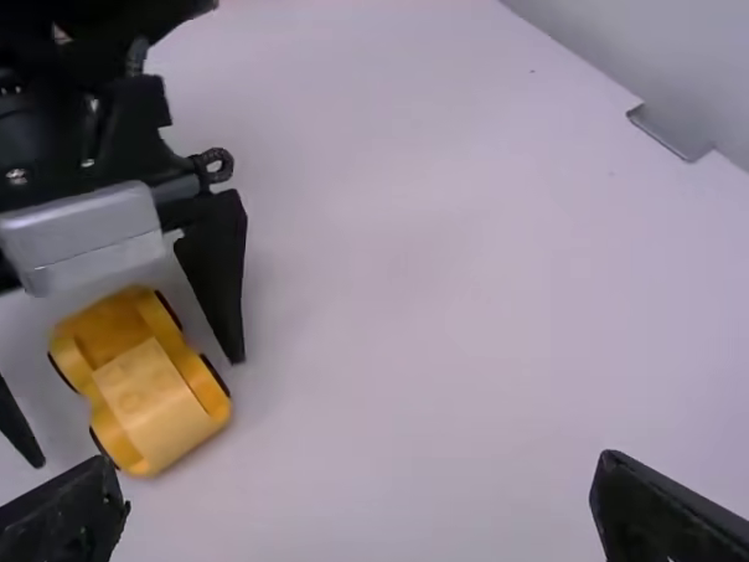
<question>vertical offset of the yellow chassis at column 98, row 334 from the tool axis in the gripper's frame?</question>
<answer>down 4.5 centimeters</answer>
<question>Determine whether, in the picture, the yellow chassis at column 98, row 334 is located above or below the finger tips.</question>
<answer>above</answer>
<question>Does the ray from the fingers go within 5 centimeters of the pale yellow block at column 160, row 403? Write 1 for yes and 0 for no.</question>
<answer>0</answer>
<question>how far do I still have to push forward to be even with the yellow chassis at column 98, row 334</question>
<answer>approximately 13.6 centimeters</answer>
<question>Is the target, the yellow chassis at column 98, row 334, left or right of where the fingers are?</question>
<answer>left</answer>
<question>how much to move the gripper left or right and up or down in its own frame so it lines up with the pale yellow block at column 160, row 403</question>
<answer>left 8.5 centimeters; down 5.8 centimeters</answer>
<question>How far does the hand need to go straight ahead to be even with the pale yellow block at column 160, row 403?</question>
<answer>approximately 10.0 centimeters</answer>
